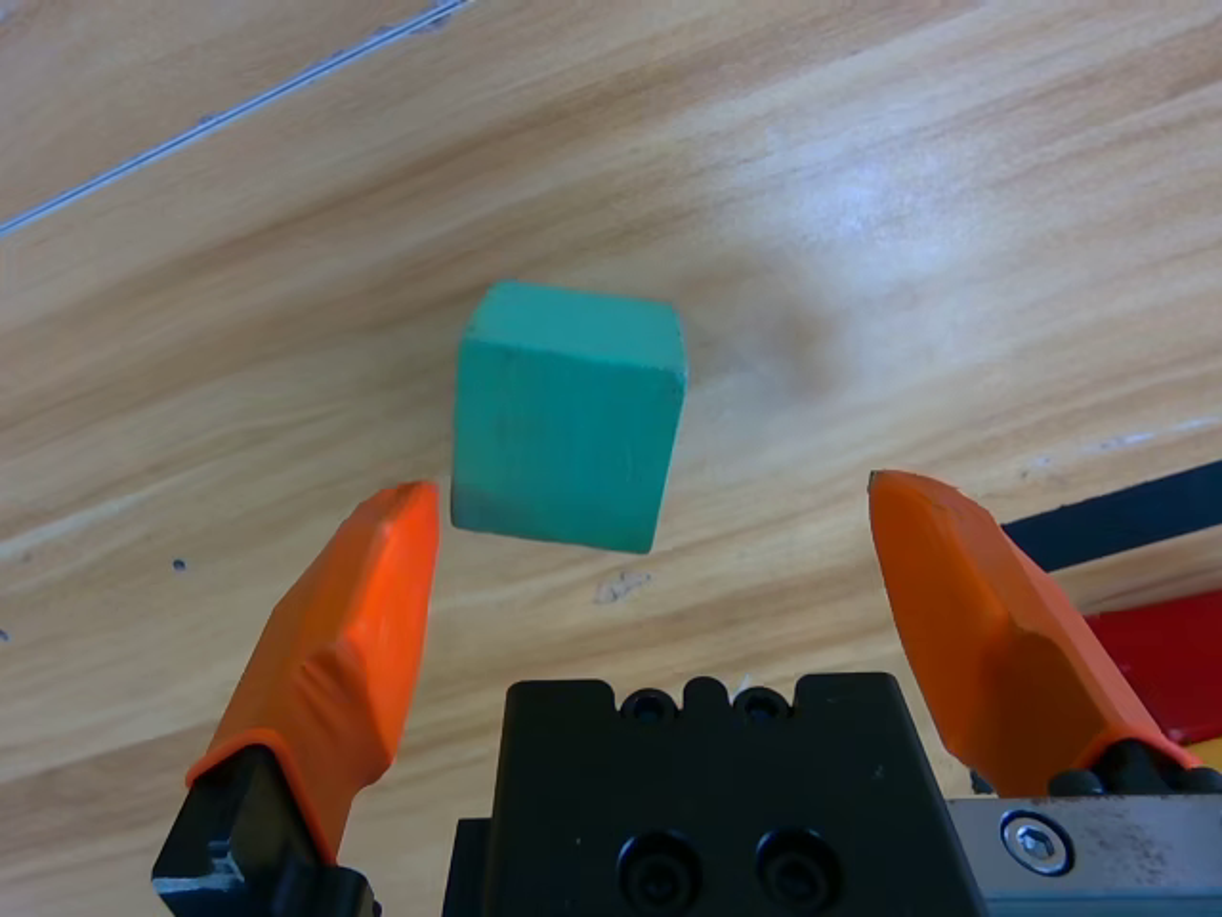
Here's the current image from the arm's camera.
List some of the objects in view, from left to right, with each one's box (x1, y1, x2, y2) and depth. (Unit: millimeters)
green block: [451, 283, 687, 552]; 136 mm
black strip: [1002, 460, 1222, 571]; 188 mm
red block: [1088, 590, 1222, 745]; 189 mm

